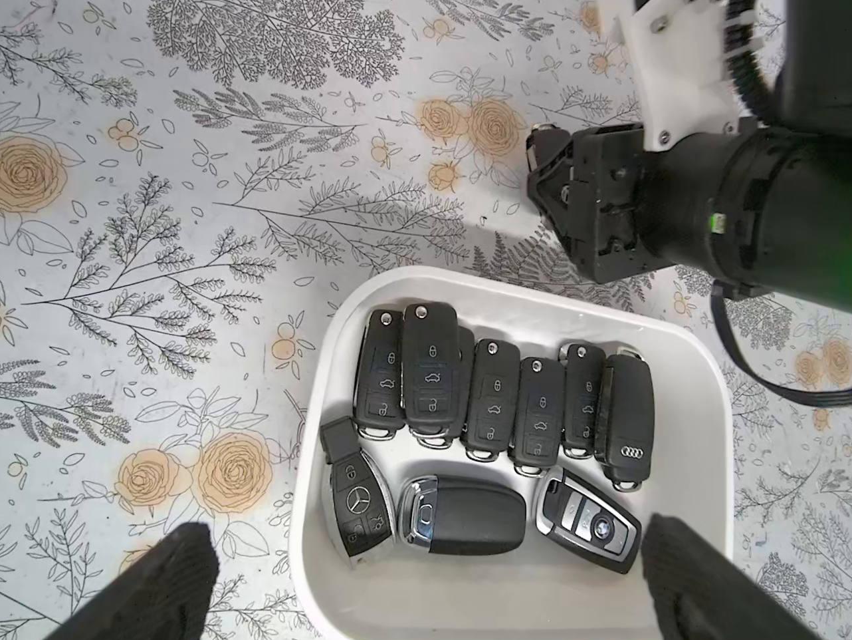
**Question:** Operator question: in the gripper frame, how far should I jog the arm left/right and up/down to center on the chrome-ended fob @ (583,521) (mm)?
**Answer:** 103 mm right, then 165 mm down.

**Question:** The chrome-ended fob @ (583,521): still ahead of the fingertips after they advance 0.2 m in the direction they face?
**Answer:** Nope.

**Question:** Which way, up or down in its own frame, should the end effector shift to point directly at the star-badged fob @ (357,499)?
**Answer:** Down.

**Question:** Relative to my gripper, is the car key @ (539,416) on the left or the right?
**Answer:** Right.

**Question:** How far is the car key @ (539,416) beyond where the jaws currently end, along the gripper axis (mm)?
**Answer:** 156 mm.

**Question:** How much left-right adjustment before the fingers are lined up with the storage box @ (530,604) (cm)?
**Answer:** 6.2 cm right.

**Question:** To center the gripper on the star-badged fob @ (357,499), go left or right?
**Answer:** Left.

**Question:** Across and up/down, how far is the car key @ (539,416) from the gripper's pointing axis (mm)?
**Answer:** 76 mm right, then 110 mm down.

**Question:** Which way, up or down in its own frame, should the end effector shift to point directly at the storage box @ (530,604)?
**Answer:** Down.

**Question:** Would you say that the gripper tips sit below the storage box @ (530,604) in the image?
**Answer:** Nope.

